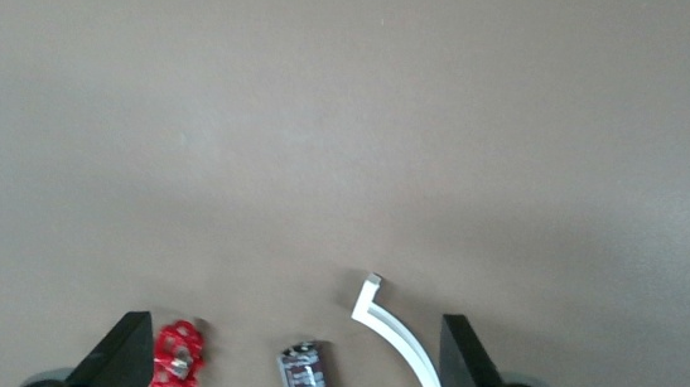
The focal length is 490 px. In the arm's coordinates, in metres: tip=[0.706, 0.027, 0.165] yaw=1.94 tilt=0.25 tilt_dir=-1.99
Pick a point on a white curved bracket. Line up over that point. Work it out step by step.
White curved bracket: pixel (371, 314)
Going straight down, the gripper lands at: (358, 269)
Gap right in the picture ≈ 0.011 m
Gap up in the picture ≈ -0.026 m
Picture right, in the arm's axes = (cos(yaw), sin(yaw)) = (cos(1.94), sin(1.94)) = (-0.361, 0.933)
Picture up, in the arm's axes = (-sin(yaw), cos(yaw)) = (-0.933, -0.361)
Move = gap right × picture right + gap up × picture up = 0.011 × (-0.361, 0.933) + (-0.026) × (-0.933, -0.361) = (0.020, 0.020) m
Target = tip + move = (0.706, 0.027) + (0.020, 0.020) = (0.726, 0.047) m
Length of the move = √(0.020² + 0.020²) = 0.028 m
Lined up to begin with (within 0.02 m)? 0.028 ≥ 0.02, so no
